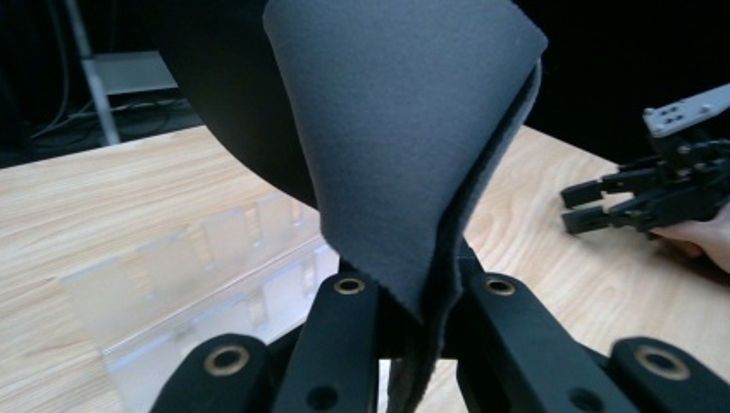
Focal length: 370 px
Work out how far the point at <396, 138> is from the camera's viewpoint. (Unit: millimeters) 71
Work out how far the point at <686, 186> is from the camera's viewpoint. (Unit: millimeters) 326
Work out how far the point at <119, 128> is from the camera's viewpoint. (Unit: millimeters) 1585
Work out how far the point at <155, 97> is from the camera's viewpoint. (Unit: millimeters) 1786
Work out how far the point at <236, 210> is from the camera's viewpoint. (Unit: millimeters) 256
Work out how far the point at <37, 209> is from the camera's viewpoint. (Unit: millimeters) 318
